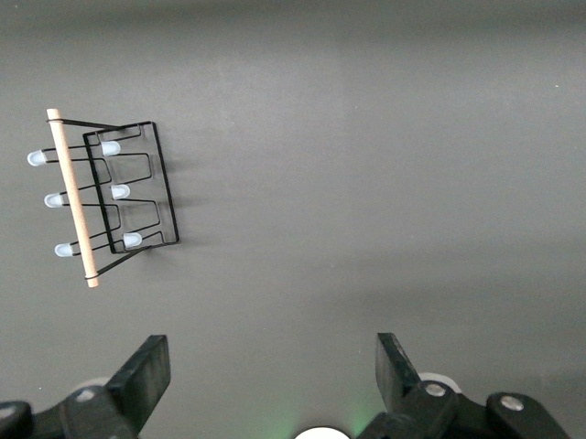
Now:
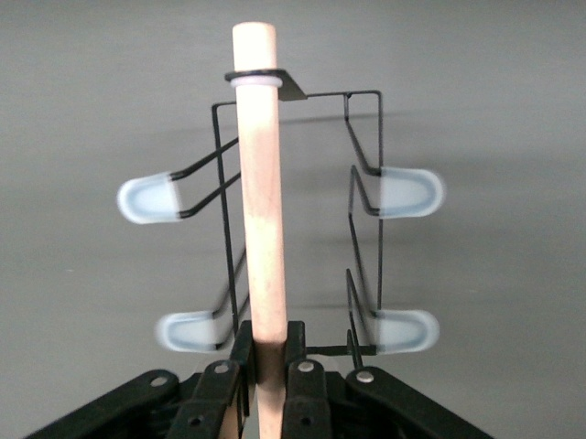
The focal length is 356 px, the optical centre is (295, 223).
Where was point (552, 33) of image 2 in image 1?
[435, 68]
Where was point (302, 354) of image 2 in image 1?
on the gripper
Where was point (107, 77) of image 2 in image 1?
[164, 103]
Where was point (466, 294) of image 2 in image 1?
[410, 239]
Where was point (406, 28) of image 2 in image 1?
[350, 67]
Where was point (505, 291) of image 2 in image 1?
[436, 235]
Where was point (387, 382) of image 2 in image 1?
on the gripper
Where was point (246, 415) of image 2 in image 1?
on the gripper
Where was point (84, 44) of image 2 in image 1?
[151, 84]
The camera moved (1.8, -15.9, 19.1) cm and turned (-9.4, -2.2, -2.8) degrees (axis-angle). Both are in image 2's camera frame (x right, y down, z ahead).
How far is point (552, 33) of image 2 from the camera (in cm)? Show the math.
In image 1: (435, 68)
Lens distortion: small
Without the rotation = (435, 68) rotated by (9.4, 2.2, 2.8) degrees = (475, -3)
Parallax in x = 475 - 552 = -77 px
Pixels from centre = 475 - 295 = 180 px
Depth = (focal length * move right - pixels from centre * move ahead) / parallax = (356 * 1.8 - 180 * 19.1) / (-77) = (640.8 - 3438) / (-77) = -2797.2 / (-77) = 36.3 cm
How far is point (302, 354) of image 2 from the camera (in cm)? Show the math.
In image 1: it moves with the camera, so can't triangulate
Estimated depth: about 13.0 cm
